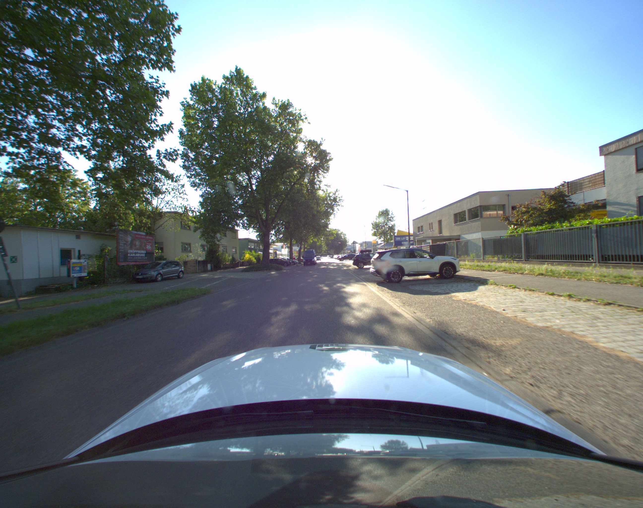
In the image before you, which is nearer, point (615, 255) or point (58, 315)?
point (58, 315)

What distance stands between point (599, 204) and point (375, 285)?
19987 mm

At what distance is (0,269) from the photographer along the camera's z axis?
1333 centimetres

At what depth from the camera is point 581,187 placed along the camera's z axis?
18.7 m

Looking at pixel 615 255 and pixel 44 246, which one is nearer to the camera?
pixel 615 255

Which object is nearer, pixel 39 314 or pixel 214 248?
pixel 39 314

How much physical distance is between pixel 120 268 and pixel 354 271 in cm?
1786

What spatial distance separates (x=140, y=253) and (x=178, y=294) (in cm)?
1415

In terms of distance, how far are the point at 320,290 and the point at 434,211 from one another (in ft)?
117

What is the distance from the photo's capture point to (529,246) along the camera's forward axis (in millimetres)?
15428

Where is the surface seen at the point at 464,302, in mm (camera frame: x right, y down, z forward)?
(3657, 1315, 6376)

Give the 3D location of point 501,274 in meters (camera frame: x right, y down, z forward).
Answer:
(8.24, 1.01, 11.26)

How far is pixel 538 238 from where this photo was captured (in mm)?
14758

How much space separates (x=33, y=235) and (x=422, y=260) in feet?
72.1

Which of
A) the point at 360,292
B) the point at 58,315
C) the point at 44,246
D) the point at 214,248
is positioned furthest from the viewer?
the point at 214,248

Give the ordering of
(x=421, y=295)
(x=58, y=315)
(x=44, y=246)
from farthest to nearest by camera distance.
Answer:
(x=44, y=246), (x=421, y=295), (x=58, y=315)

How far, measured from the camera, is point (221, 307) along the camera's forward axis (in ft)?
22.7

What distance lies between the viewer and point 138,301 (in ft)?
23.6

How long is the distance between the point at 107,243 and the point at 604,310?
86.6ft

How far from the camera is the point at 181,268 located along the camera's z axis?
21.2 meters

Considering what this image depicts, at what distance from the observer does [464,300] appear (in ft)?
21.9

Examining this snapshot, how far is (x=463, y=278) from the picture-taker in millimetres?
11406

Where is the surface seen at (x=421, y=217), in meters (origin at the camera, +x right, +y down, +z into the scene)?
(17.90, -6.51, 45.27)
